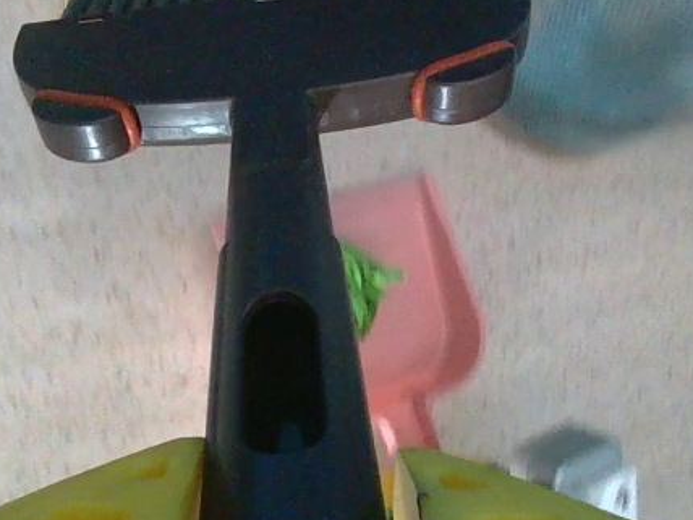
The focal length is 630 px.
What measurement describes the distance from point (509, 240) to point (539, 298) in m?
0.044

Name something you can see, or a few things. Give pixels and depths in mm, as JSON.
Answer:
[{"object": "brush", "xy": [274, 34], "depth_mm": 153}]

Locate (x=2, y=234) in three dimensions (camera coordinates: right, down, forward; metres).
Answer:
(-0.174, -0.013, 0.304)

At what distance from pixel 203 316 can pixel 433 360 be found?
14.3cm

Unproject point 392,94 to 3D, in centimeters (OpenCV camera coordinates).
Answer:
(1.1, -3.9, 15.1)

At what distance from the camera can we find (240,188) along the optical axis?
120 millimetres

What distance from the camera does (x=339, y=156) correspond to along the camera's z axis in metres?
0.387

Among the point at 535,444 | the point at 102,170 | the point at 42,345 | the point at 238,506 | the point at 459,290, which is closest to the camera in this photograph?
the point at 238,506

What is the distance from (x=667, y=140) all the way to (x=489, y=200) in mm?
179

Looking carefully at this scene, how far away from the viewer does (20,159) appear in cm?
31.3

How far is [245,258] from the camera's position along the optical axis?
0.107 meters

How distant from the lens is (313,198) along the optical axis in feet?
0.386

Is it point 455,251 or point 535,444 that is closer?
point 535,444

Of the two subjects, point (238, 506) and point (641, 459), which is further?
point (641, 459)

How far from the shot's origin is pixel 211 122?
147 mm

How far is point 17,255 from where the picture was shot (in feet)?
1.002

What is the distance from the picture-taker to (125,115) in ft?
0.473
